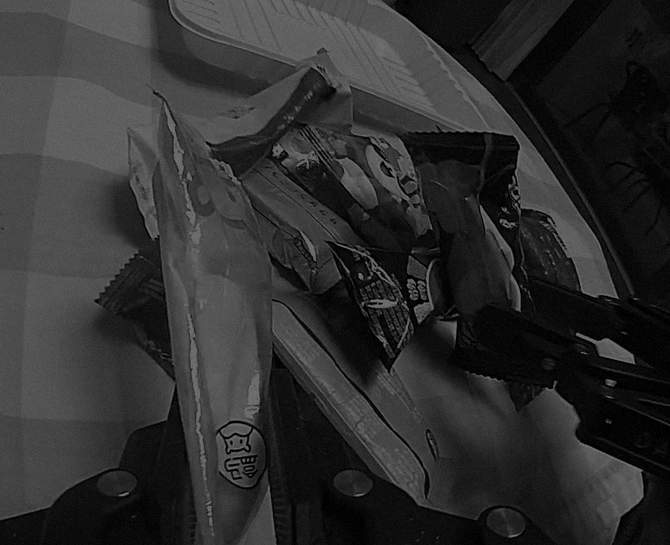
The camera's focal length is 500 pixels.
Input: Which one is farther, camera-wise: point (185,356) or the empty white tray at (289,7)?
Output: the empty white tray at (289,7)
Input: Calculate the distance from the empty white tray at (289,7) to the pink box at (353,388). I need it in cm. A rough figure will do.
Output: 42 centimeters
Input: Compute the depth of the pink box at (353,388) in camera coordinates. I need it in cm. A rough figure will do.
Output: 22 centimeters
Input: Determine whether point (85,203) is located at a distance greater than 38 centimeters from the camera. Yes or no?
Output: no
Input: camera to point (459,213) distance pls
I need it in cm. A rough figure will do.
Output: 24 centimeters
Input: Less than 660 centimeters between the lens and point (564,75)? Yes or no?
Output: yes
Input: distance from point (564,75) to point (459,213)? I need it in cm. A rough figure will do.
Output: 355 centimeters
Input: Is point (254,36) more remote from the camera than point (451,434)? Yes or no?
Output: yes
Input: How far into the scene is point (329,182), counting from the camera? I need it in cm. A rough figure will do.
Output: 29 centimeters
